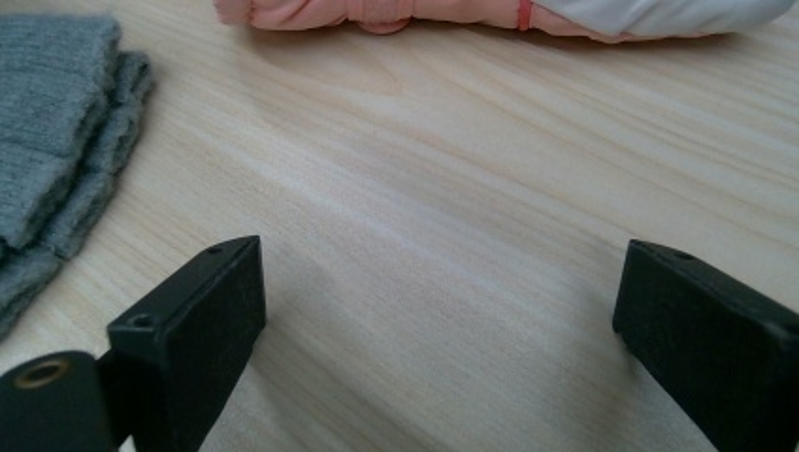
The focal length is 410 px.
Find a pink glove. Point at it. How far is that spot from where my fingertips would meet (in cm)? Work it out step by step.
Where the fingertips would meet: pixel (430, 257), depth ≈ 11.2 cm
Pink glove: pixel (611, 21), depth ≈ 12.8 cm
Ahead = object depth - fingertip depth = 12.8 - 11.2 = 1.6 cm
Right of the fingertips ≈ 5.9 cm
Down from the fingertips ≈ -7.3 cm
Distance = √(ahead² + right² + down²) = √(1.6² + 5.9² + (-7.3)²) = 9.5 cm
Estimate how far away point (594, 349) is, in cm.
9.7
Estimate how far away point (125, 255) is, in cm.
10.8
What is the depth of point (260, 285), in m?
0.085
